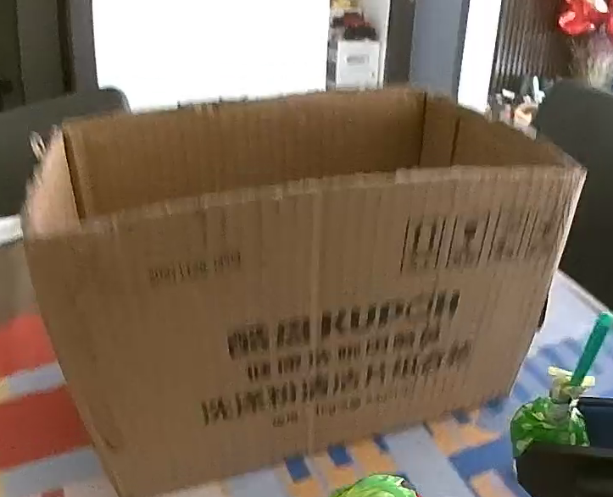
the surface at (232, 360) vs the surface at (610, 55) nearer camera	The surface at (232, 360).
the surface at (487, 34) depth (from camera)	2.4 meters.
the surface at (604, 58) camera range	2.3 meters.
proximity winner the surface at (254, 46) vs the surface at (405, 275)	The surface at (405, 275).
